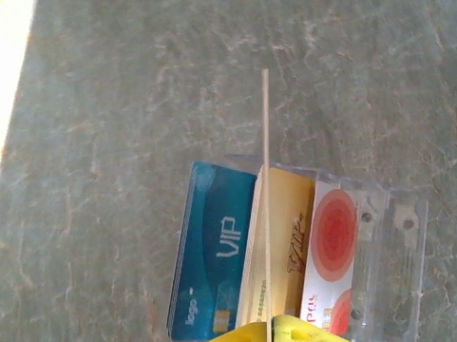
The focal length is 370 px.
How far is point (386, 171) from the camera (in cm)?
26.3
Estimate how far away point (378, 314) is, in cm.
24.9
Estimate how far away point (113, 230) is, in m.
0.353
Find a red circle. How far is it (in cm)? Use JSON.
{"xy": [335, 219], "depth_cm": 21.7}
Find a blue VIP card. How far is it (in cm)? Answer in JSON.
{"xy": [208, 270], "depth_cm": 19.0}
